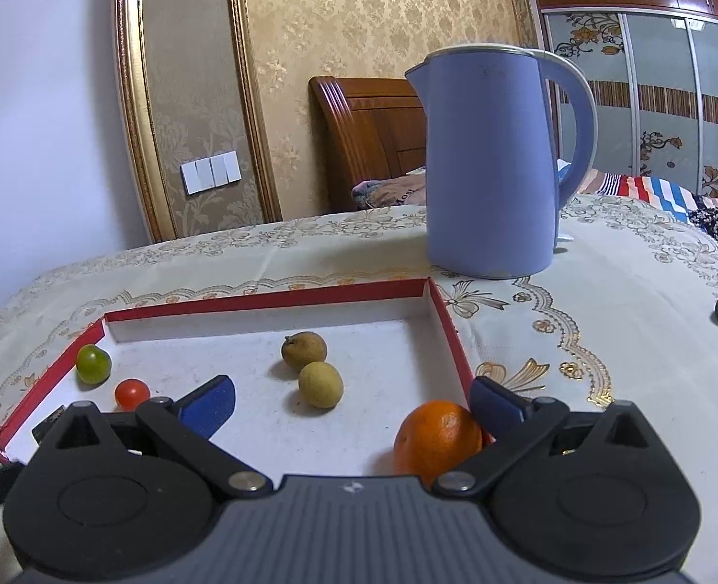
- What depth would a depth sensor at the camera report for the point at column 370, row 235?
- roughly 49.8 centimeters
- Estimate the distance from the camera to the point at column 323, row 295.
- roughly 28.5 centimeters
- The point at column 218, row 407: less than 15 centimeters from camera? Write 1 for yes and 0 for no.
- 1
